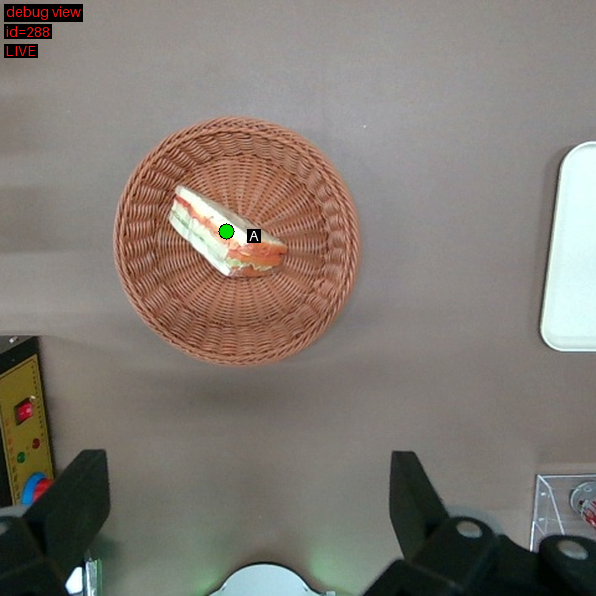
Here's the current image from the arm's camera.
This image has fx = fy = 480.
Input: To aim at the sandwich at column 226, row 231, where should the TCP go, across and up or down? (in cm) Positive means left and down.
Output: (+5.2, -7.0)
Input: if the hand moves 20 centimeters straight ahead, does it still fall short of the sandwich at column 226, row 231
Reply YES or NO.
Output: YES
